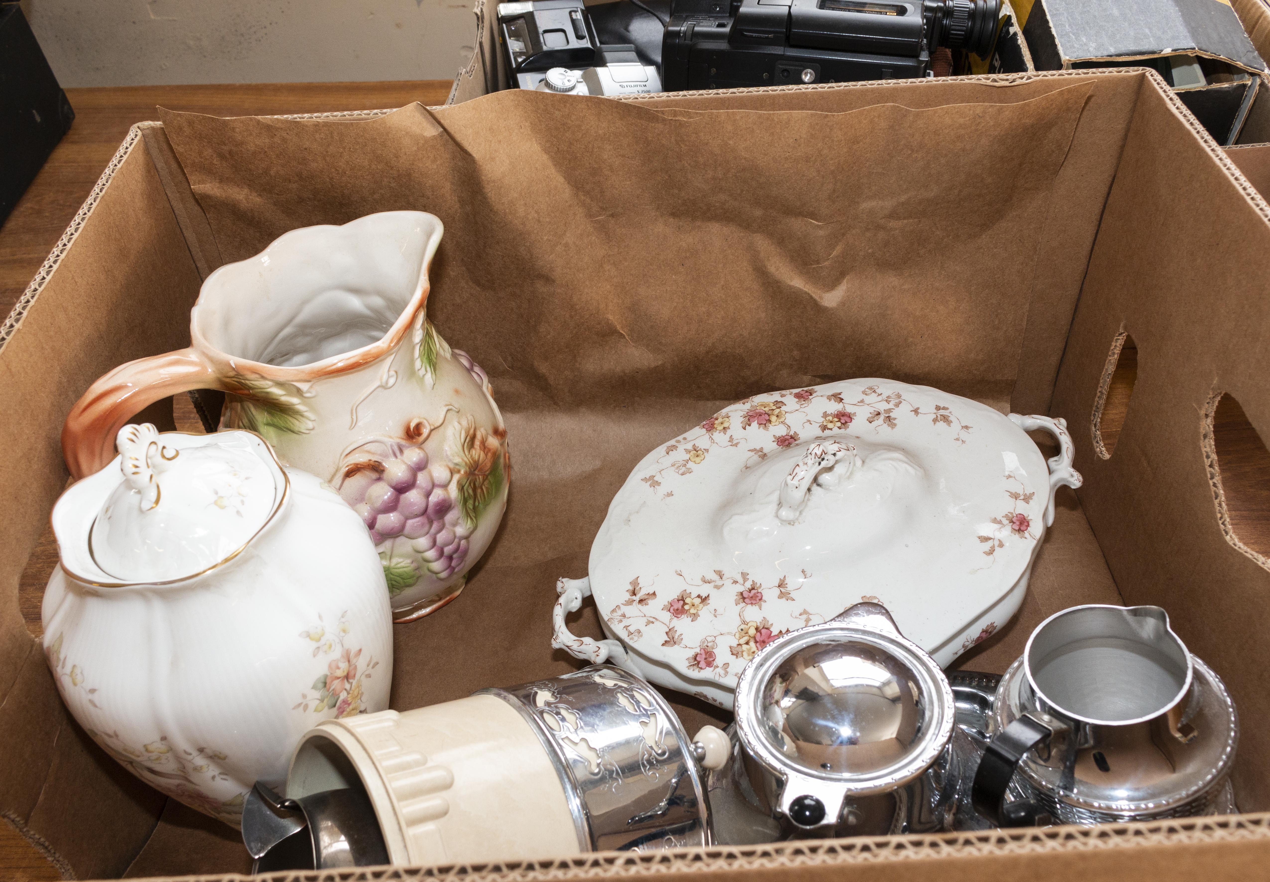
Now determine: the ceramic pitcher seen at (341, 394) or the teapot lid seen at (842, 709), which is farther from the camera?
The ceramic pitcher
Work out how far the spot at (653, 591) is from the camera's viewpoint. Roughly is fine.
804 mm
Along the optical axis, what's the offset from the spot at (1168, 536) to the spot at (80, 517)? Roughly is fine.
-181 mm
